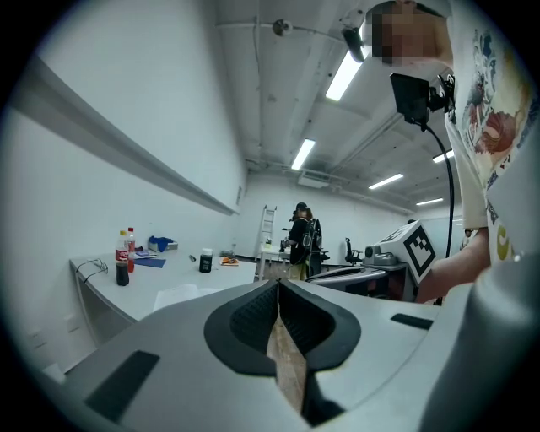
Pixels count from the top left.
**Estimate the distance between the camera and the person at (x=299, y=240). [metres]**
1.70 m

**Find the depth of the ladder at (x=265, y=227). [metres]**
4.20 m

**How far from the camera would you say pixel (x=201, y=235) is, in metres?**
2.00 m

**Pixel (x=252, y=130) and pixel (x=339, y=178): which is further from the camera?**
pixel (x=339, y=178)

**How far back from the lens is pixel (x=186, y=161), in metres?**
1.14 m

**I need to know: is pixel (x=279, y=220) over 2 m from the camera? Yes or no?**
yes

